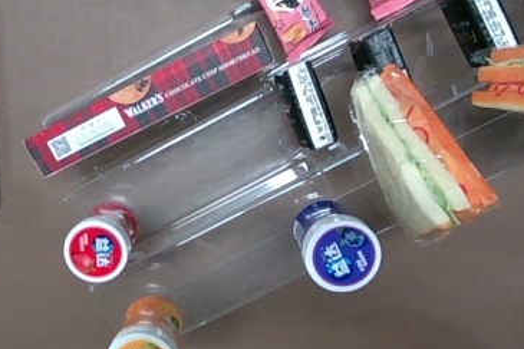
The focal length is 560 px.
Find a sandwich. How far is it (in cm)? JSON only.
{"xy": [434, 187], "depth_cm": 38.3}
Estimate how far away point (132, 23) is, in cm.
59.6
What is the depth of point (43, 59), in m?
0.606
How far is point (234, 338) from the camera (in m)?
0.661
